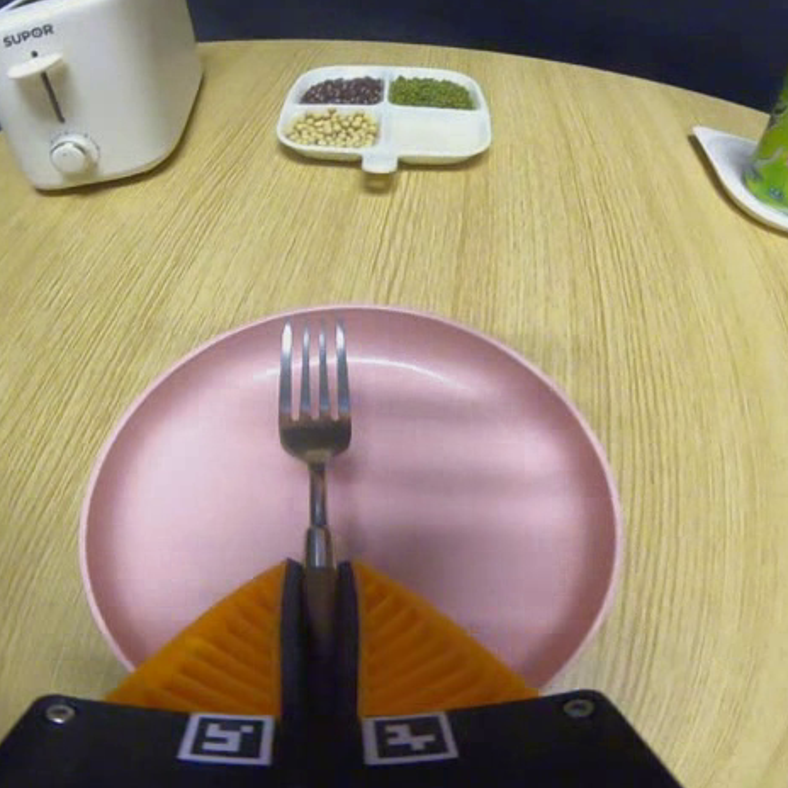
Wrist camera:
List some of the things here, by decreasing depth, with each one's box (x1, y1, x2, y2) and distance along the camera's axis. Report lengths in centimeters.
- white divided tray: [277, 65, 491, 175], 37.4 cm
- pink plate: [82, 306, 622, 688], 21.7 cm

